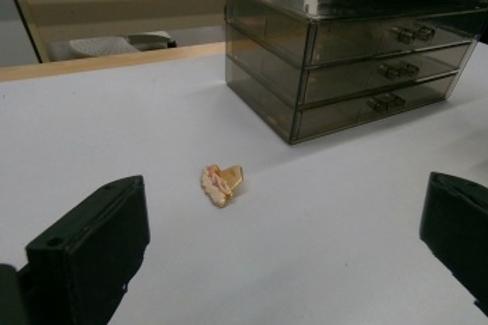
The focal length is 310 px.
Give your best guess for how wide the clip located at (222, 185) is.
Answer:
It's about 2.7 centimeters across.
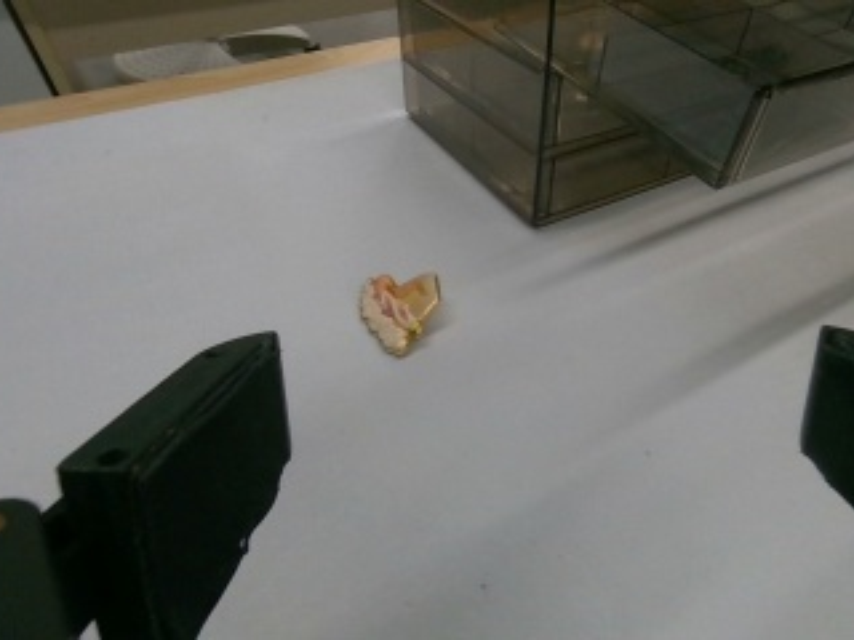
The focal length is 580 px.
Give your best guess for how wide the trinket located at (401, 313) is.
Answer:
It's about 2.6 centimeters across.
